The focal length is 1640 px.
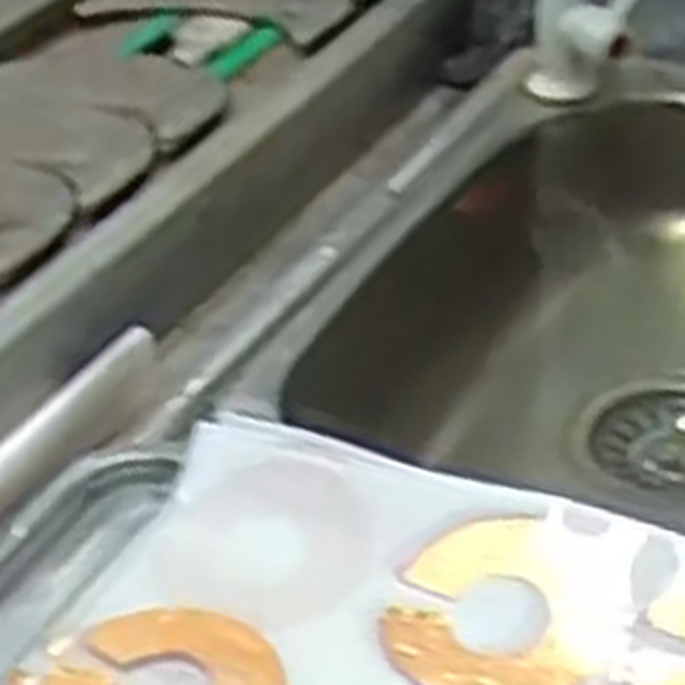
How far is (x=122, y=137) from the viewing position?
36.90 inches

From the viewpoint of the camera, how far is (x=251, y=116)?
96.3 centimetres

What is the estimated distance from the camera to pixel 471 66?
108.8 centimetres

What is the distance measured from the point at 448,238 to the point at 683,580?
1.554 feet

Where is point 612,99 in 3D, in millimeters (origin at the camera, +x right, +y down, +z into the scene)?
(162, -144, 1014)

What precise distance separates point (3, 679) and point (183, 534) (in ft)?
0.32

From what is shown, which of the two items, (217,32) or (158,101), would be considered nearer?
(158,101)

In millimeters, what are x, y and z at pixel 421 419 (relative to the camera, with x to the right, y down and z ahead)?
(60, 58, 1246)

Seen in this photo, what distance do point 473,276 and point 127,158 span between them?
0.26m

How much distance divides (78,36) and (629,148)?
0.38m

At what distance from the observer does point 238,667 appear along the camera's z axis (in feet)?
1.86

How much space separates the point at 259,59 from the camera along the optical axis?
40.95 inches

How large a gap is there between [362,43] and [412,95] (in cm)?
5.9

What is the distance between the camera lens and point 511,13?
1.06 meters

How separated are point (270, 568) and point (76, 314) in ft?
0.70

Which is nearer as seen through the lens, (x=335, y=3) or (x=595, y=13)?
(x=595, y=13)

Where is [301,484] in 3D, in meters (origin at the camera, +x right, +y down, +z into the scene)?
(-0.016, 0.055, 0.638)

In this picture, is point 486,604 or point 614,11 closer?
point 486,604

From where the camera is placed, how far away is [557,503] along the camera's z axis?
59.8cm

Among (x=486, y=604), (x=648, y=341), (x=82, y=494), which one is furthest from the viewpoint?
(x=648, y=341)

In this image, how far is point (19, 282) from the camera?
0.78 m

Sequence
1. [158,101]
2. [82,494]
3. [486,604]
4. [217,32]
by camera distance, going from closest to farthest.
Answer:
1. [486,604]
2. [82,494]
3. [158,101]
4. [217,32]

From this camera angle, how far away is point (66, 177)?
89.4 centimetres
